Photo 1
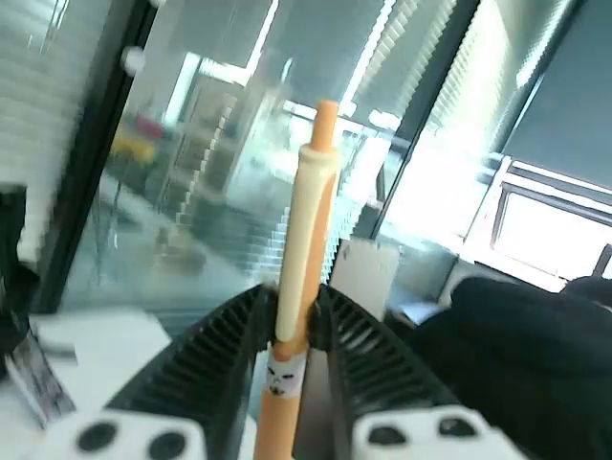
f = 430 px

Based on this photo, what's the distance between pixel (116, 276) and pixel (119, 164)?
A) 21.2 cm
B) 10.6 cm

A

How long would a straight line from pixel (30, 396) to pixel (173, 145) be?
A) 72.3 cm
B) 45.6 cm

B

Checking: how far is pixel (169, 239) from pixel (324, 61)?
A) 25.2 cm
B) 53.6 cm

B

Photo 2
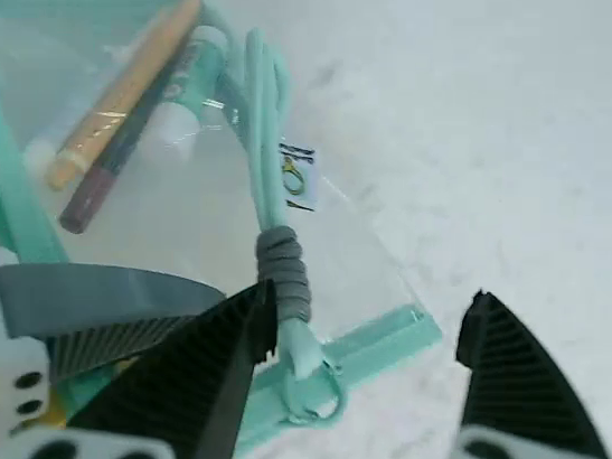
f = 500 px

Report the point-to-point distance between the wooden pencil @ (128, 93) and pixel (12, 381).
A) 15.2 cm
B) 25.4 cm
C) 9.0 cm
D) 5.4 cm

A

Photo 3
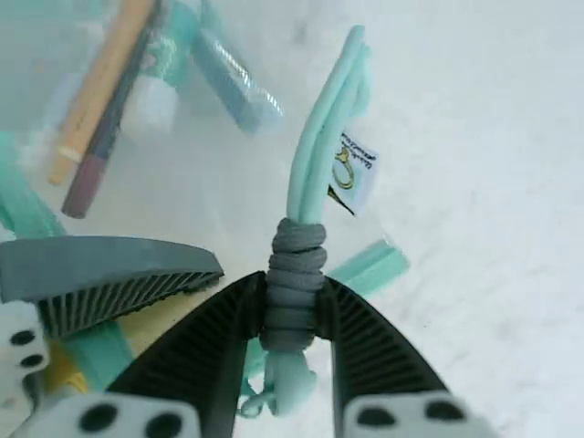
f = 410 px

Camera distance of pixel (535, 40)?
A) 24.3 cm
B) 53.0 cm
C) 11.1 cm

A

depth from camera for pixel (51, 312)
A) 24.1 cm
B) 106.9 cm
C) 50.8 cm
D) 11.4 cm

D

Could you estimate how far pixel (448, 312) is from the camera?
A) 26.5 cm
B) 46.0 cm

A

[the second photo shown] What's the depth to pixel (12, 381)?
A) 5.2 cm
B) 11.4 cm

B

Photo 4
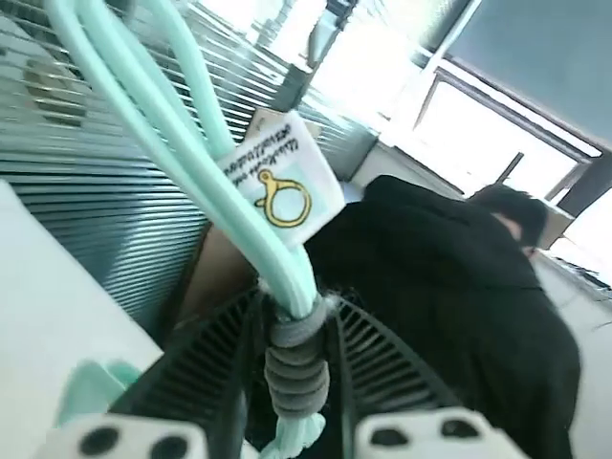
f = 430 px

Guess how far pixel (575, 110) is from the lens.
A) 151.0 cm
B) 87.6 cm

A

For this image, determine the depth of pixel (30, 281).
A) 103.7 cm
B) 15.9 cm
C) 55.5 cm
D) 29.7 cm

C

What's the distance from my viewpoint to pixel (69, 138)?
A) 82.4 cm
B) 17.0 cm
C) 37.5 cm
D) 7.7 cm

A

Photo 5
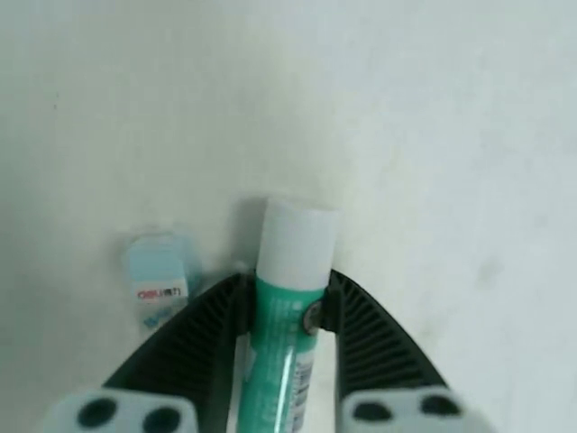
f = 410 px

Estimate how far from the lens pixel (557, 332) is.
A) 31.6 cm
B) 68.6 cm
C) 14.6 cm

C

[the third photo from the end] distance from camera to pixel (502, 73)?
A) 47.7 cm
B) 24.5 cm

B

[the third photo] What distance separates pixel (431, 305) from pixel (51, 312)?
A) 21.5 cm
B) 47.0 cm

A

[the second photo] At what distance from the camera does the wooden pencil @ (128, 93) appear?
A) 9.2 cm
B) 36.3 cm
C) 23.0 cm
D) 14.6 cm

C

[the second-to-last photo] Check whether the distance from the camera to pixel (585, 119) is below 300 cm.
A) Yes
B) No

A

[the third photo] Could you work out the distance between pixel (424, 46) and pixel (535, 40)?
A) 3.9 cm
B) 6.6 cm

B

